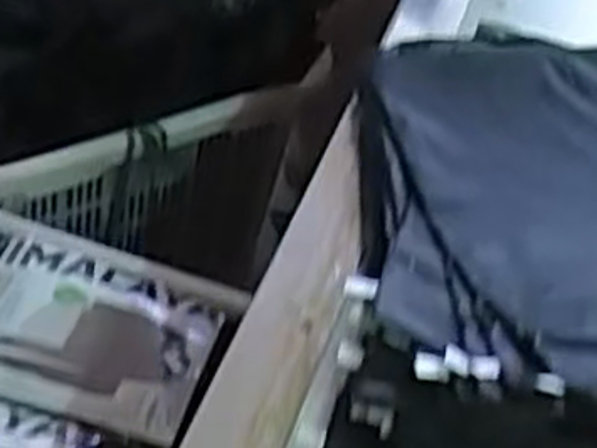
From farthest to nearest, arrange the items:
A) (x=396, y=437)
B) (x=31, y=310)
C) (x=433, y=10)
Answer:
(x=31, y=310)
(x=433, y=10)
(x=396, y=437)

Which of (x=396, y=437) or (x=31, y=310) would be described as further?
(x=31, y=310)

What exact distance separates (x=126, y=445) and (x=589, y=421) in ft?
1.739

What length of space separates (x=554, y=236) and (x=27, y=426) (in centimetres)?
49.3

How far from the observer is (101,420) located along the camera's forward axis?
0.990m

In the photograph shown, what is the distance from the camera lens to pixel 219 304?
1150 mm

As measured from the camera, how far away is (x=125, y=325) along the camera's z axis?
111.0 cm

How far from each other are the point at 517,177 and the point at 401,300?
6.61 inches

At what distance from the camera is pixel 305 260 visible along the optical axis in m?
0.663

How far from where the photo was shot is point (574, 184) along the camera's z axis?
0.738 metres

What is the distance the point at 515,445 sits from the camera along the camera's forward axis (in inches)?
21.61

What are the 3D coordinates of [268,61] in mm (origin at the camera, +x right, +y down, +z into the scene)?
(-41, -199, 1411)

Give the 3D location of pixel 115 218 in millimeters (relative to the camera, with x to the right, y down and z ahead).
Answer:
(-240, -7, 1446)

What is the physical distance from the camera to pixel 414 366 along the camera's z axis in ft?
1.876

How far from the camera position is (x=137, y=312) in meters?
1.124

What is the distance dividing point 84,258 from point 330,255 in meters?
0.552

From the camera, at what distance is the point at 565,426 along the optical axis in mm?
547

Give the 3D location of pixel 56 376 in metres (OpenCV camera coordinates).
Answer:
(-0.229, 0.143, 1.029)

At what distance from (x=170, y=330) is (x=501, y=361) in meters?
0.579

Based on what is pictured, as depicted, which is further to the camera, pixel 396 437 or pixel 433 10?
pixel 433 10

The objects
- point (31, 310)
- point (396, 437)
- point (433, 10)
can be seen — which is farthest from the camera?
point (31, 310)

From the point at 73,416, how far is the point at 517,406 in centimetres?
54.5
